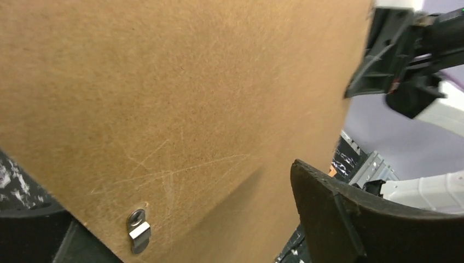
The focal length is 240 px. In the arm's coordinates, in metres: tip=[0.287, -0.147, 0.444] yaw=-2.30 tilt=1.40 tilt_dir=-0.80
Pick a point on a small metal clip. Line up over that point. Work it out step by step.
Small metal clip: at (139, 230)
Spot straight below the gripper: (223, 161)
Gap right in the image ≈ -0.044 m
Gap up in the image ≈ -0.046 m
Image right, in the arm's axes = (cos(yaw), sin(yaw)) = (cos(-2.30), sin(-2.30)) = (-0.666, -0.746)
Image up, in the arm's axes = (-sin(yaw), cos(yaw)) = (0.746, -0.666)
Move = gap right × image right + gap up × image up = -0.044 × (-0.666, -0.746) + (-0.046) × (0.746, -0.666) = (-0.005, 0.063) m
Goal = tip + move = (0.287, -0.147) + (-0.005, 0.063) = (0.282, -0.084) m
Distance to move = √((-0.005)² + 0.063²) = 0.063 m
Lined up before the move (within 0.02 m)? 0.063 ≥ 0.02, so no
